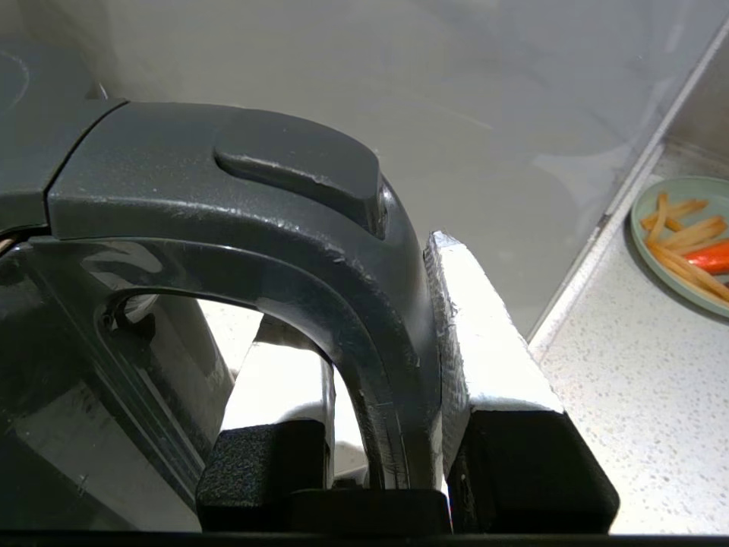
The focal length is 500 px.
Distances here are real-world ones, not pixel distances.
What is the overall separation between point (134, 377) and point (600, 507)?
3.92 inches

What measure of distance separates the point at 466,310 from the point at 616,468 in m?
0.381

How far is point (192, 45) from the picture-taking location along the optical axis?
373mm

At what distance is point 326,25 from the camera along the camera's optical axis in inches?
11.35

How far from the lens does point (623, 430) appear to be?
1.388 feet

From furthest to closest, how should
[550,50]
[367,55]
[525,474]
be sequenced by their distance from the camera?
[367,55] > [550,50] > [525,474]

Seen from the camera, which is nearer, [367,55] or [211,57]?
[367,55]

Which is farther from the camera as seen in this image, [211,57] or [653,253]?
[653,253]

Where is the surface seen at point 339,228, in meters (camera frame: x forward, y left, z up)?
(0.084, 0.004, 0.008)

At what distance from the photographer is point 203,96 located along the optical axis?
40.9cm

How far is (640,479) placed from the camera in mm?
399

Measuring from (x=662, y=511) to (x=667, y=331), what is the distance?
0.578 feet

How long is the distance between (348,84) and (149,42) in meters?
0.210

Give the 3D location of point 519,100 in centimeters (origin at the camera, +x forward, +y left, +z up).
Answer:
(25.1, -7.6, 8.5)

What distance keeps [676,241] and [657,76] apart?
0.400 metres

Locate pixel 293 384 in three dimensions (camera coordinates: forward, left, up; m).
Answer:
(0.088, 0.013, -0.020)

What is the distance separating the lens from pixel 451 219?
331mm

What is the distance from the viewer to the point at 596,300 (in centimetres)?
50.9

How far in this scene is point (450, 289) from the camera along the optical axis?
106 mm

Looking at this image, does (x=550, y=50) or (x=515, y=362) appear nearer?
(x=515, y=362)

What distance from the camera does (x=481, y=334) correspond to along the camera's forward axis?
0.314 feet

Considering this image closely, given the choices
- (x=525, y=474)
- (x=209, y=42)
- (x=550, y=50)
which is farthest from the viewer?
(x=209, y=42)

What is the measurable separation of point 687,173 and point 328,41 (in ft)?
1.703
